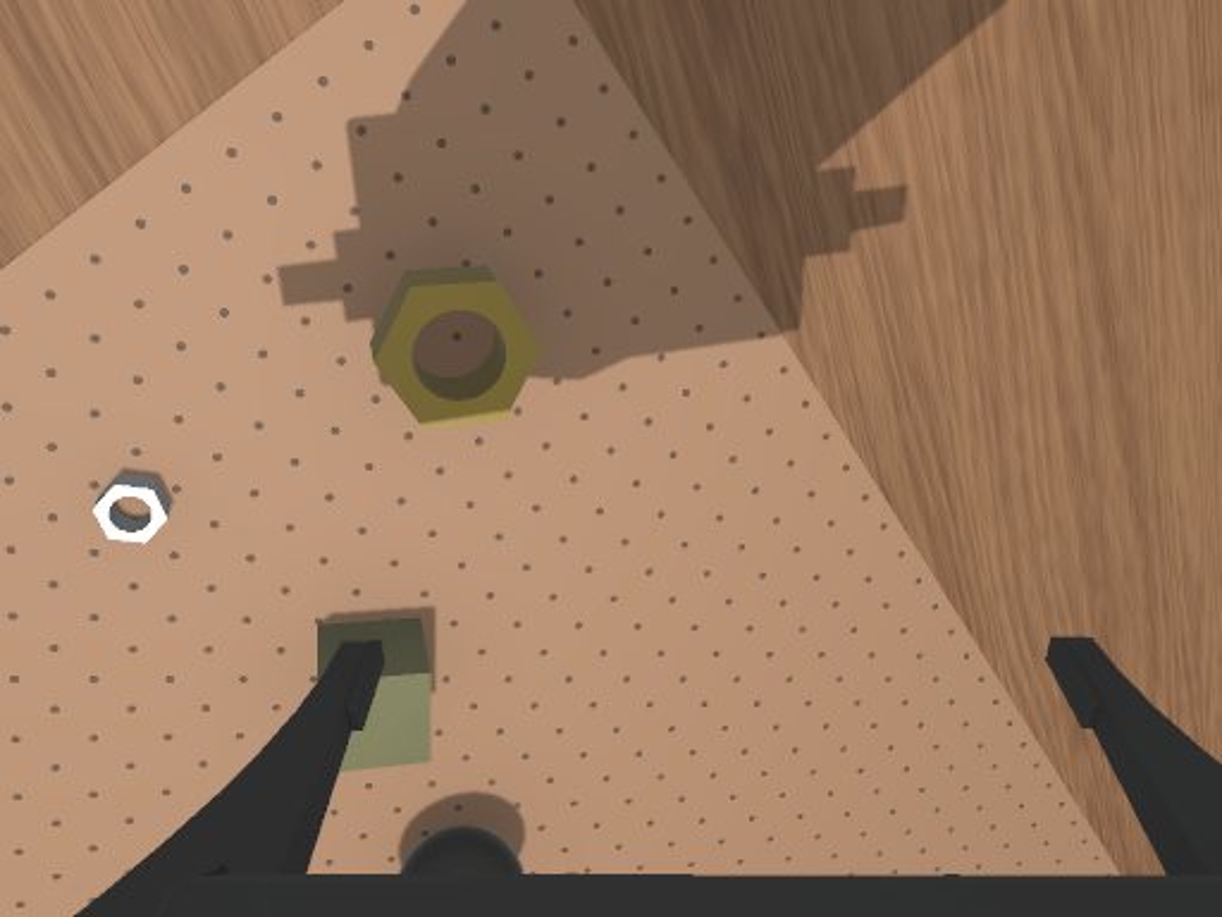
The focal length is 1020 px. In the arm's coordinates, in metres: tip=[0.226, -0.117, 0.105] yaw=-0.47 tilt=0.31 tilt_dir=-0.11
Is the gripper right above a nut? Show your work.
Nut: pixel (473, 388)
Going straight down, the gripper lands at: (523, 360)
Gap right in the image ≈ -0.017 m
Gap up in the image ≈ -0.003 m
Image right, in the arm's axes = (cos(yaw), sin(yaw)) = (cos(-0.47), sin(-0.47)) = (0.892, -0.453)
Image up, in the arm's axes = (-sin(yaw), cos(yaw)) = (0.453, 0.892)
Move = gap right × image right + gap up × image up = -0.017 × (0.892, -0.453) + (-0.003) × (0.453, 0.892) = (-0.017, 0.005) m
Target = tip + move = (0.226, -0.117) + (-0.017, 0.005) = (0.209, -0.112) m
Distance to move = √((-0.017)² + 0.005²) = 0.018 m
Lined up (within 0.02 m)? 0.018 < 0.02, so yes
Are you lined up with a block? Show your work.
Block: pixel (395, 698)
Going straight down, the gripper lands at: (523, 360)
Gap right in the image ≈ -0.048 m
Gap up in the image ≈ -0.086 m
Image right, in the arm's axes = (cos(yaw), sin(yaw)) = (cos(-0.47), sin(-0.47)) = (0.892, -0.453)
Image up, in the arm's axes = (-sin(yaw), cos(yaw)) = (0.453, 0.892)
Move = gap right × image right + gap up × image up = -0.048 × (0.892, -0.453) + (-0.086) × (0.453, 0.892) = (-0.082, -0.055) m
Target = tip + move = (0.226, -0.117) + (-0.082, -0.055) = (0.144, -0.172) m
Distance to move = √((-0.082)² + (-0.055)²) = 0.099 m
Lined up (within 0.02 m)? 0.099 ≥ 0.02, so no
